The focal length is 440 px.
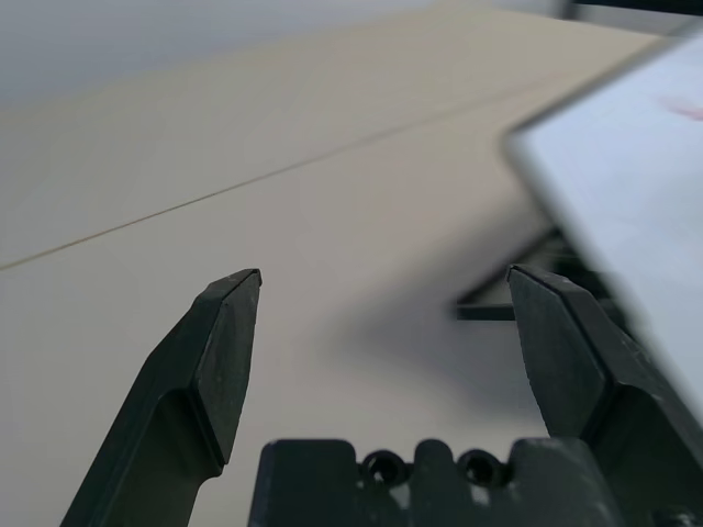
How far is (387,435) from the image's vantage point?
234 millimetres

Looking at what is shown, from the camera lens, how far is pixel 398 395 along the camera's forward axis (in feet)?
0.828

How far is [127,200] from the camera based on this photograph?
439 mm

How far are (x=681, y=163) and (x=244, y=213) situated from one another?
33.7 cm

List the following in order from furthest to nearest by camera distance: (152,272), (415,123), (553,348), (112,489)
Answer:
(415,123)
(152,272)
(553,348)
(112,489)

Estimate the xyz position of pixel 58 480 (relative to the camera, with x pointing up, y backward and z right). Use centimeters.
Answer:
(-11.2, -22.4, -15.3)

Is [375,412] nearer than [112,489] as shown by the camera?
No

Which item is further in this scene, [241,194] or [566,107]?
[241,194]

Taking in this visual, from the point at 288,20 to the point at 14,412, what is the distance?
0.754 metres

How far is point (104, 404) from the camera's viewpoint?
0.258 meters

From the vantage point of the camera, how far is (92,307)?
324mm

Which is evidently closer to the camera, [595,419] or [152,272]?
[595,419]

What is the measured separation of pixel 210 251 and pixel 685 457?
34.9 cm

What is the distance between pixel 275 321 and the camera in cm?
30.3

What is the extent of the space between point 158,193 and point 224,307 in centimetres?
39.4

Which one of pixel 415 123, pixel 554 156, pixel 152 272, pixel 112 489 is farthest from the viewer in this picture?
pixel 415 123

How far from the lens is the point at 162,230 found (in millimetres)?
395

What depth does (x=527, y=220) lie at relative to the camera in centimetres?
36.4

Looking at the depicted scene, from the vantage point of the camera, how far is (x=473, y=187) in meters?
0.409

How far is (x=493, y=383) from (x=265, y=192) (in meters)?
0.285

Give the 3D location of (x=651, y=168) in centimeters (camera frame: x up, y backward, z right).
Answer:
(5.8, -25.7, 17.8)

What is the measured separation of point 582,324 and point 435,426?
170 millimetres

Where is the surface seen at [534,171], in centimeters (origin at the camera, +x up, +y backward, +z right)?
(4.7, -21.8, 9.1)
